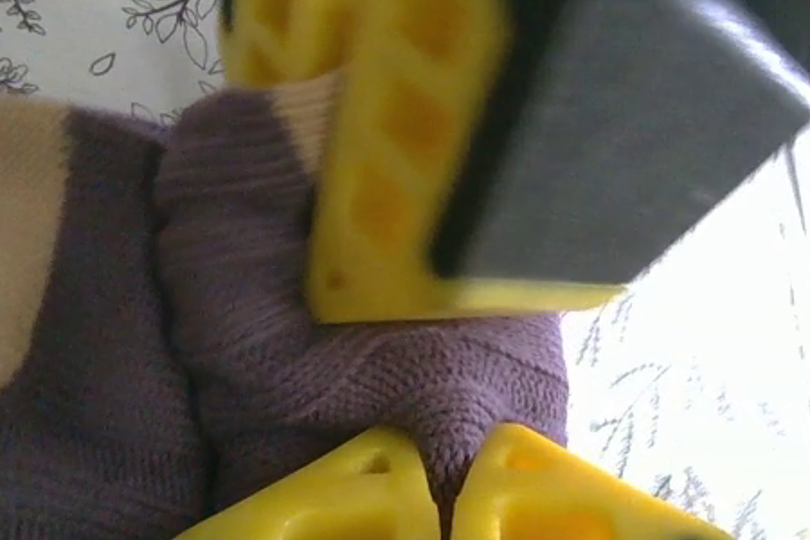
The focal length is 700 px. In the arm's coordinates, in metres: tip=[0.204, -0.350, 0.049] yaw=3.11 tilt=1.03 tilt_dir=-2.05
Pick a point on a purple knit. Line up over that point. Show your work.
Purple knit: pixel (301, 353)
Where the gripper would land: (323, 482)
Gap right in the picture: about -0.022 m
Gap up in the picture: about 0.012 m
Picture right, in the arm's axes = (cos(yaw), sin(yaw)) = (cos(3.11), sin(3.11)) = (-1.000, 0.032)
Picture up, in the arm's axes = (-sin(yaw), cos(yaw)) = (-0.032, -1.000)
Move = gap right * picture right + gap up * picture up = -0.022 * (-1.000, 0.032) + 0.012 * (-0.032, -1.000) = (0.022, -0.013) m
New position = tip + move = (0.204, -0.350) + (0.022, -0.013) = (0.226, -0.363) m
Length of the move = sqrt(0.022^2 + (-0.013)^2) = 0.026 m
Lined up before moving (within 0.02 m)? 0.026 >= 0.02, so no
